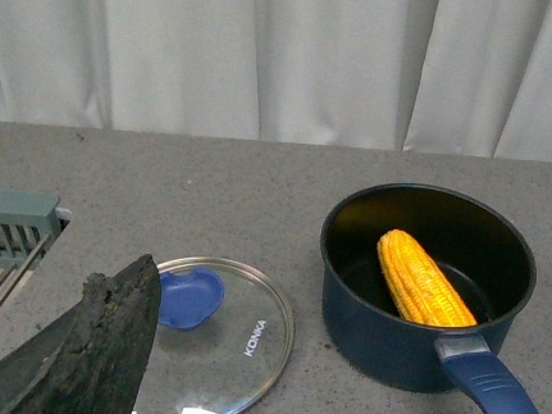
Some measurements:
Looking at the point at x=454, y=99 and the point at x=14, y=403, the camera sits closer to the point at x=14, y=403.
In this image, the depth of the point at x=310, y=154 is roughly 27 inches.
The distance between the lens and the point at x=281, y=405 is 15 inches.
